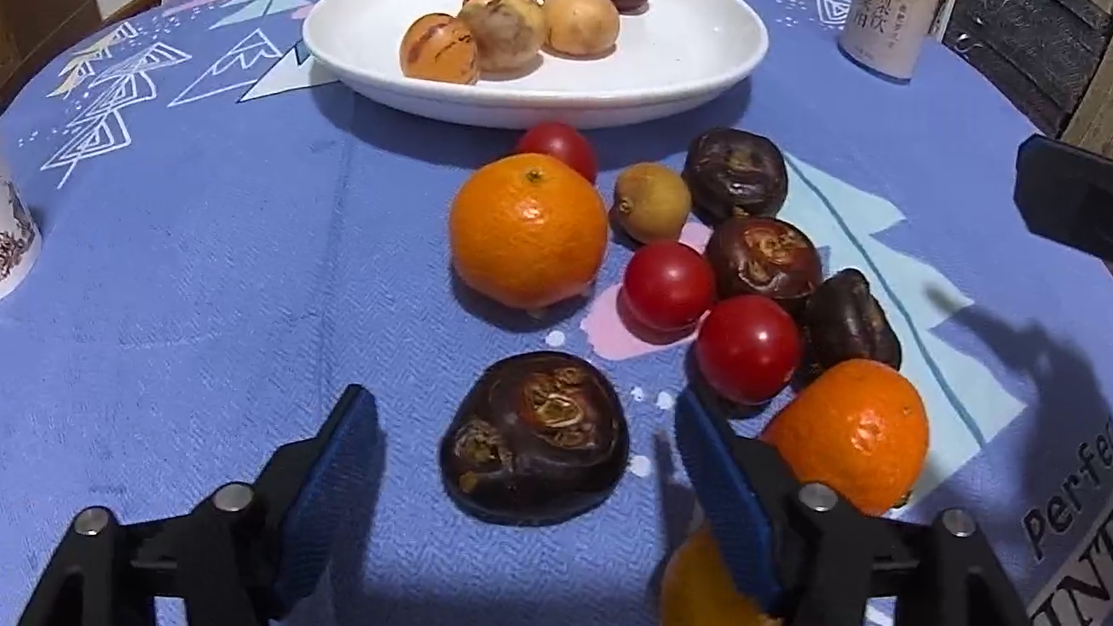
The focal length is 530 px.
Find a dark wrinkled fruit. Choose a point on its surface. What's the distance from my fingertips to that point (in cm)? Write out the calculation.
Where the fingertips would meet: pixel (522, 398), depth ≈ 13.1 cm
Dark wrinkled fruit: pixel (534, 449), depth ≈ 11.0 cm
Forward = object depth - fingertip depth = 11.0 - 13.1 = -2.1 cm
Right of the fingertips ≈ 0.3 cm
Down from the fingertips ≈ 0.6 cm
Total distance = √(forward² + right² + down²) = √((-2.1)² + 0.3² + 0.6²) = 2.2 cm
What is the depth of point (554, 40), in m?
0.258
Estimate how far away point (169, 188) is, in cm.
20.8
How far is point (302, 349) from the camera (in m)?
0.152
